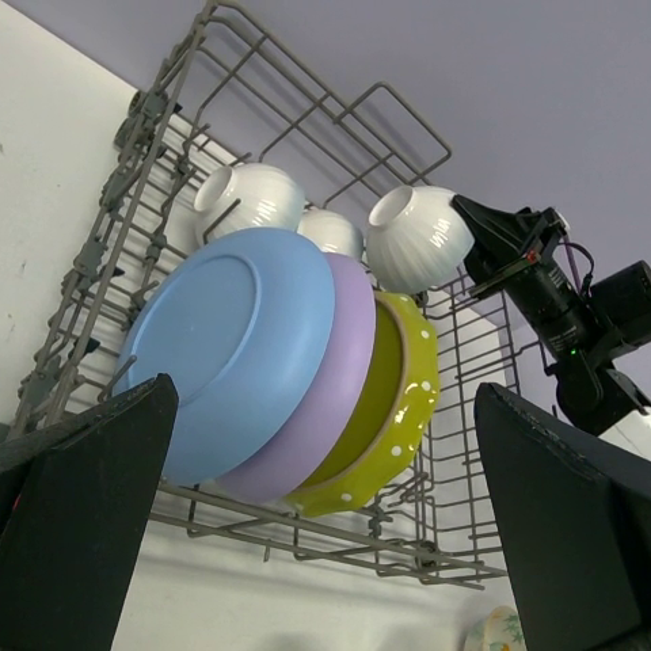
Q1. If the white bowl located at (419, 240) stays put, does the blue plate located at (239, 322) need a nudge closer to the camera or farther from the camera to meet it?
a: closer
b: farther
A1. b: farther

Q2. right or left: where does the white bowl located at (419, 240) have to go to get to the blue plate located at (239, 322)?
a: right
b: left
A2. b: left

Q3. Does the white bowl located at (419, 240) measure narrower than 60 millimeters?
a: No
b: Yes
A3. a: No

